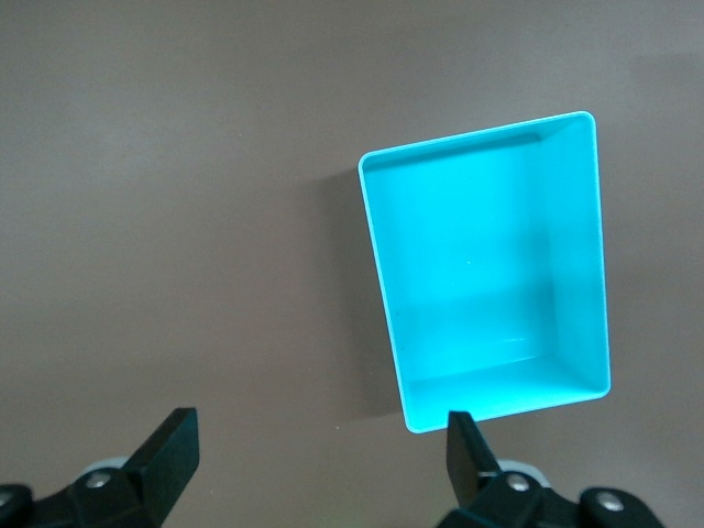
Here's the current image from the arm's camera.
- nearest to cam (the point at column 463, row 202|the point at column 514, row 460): The point at column 463, row 202
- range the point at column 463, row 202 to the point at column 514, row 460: 38.2 cm
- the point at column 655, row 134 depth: 52.2 cm
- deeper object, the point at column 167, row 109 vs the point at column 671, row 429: The point at column 671, row 429
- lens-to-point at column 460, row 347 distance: 57.3 cm
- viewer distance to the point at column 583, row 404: 59.9 cm
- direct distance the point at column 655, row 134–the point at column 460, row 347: 36.0 cm
